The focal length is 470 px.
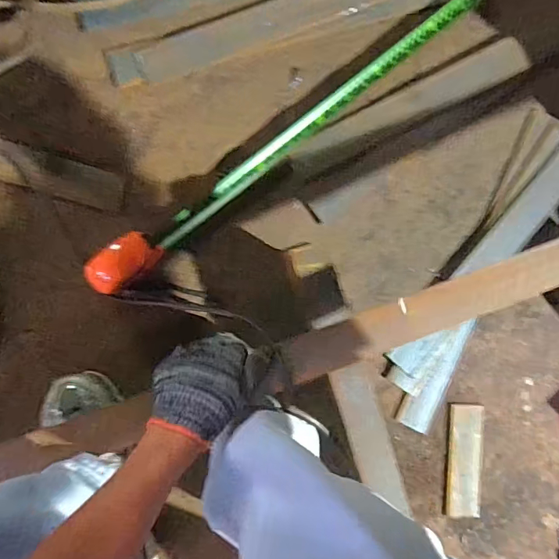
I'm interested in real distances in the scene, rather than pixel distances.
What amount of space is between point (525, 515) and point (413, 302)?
0.410 metres

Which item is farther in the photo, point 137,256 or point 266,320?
point 266,320

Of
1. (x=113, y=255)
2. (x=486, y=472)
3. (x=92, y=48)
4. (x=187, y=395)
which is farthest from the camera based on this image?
(x=486, y=472)

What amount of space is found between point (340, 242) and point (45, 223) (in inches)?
15.04

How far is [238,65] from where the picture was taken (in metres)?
0.619

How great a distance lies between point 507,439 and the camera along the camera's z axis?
26.24 inches

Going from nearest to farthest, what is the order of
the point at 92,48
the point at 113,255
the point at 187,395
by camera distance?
1. the point at 187,395
2. the point at 113,255
3. the point at 92,48

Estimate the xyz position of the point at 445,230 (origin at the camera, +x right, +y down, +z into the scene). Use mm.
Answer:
(233, -69, 652)

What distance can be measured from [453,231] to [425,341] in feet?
0.519

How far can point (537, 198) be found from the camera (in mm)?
654

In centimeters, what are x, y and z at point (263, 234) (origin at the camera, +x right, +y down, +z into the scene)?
(-2.1, -5.9, 62.0)

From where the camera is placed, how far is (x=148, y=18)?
60.4 cm

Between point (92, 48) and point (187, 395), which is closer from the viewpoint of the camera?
point (187, 395)

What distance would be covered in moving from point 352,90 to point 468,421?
48.6 centimetres

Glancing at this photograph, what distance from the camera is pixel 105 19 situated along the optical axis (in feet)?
1.952

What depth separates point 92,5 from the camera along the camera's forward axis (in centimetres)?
59.2

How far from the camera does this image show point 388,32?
0.635 metres

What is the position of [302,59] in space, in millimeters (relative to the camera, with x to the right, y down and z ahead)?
(32, -294, 624)

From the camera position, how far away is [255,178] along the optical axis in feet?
2.006

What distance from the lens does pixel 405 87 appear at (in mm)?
641

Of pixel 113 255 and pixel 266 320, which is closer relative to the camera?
pixel 113 255

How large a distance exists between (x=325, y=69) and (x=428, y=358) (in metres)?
0.417

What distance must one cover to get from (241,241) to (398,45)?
1.114 ft
